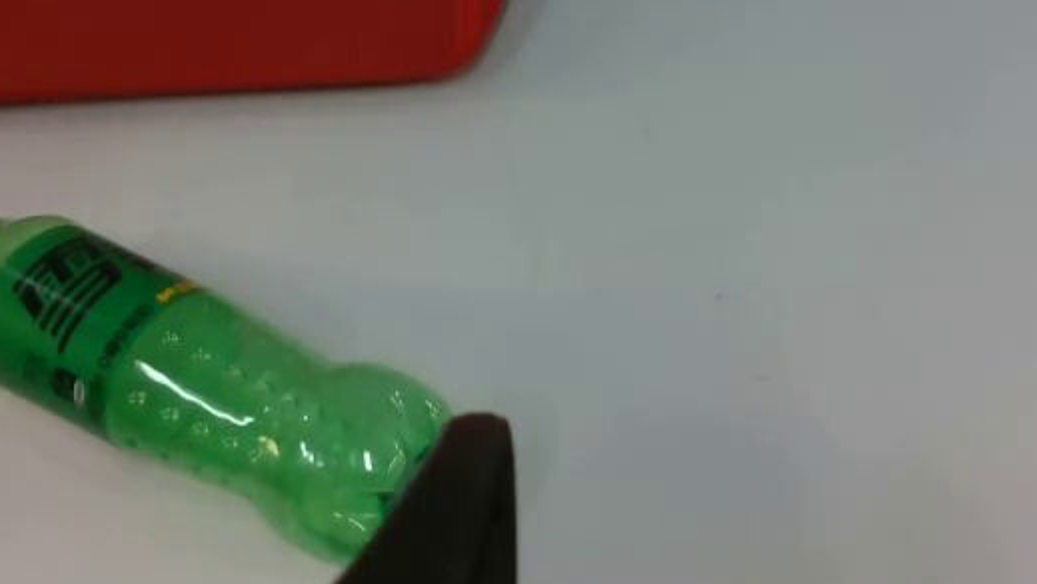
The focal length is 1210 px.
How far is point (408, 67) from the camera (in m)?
0.537
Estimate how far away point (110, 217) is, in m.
0.495
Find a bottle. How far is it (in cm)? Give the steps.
Location: (46, 309)
Edge pixels: (122, 447), (201, 288)
Apparent size = √((201 − 122)² + (447 − 288)²) = 178 px
True size ≈ 5.6 cm
Depth = focal length × true size / apparent size = 1210 × 5.6 / 178 = 38.1 cm
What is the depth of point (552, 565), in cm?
39.8
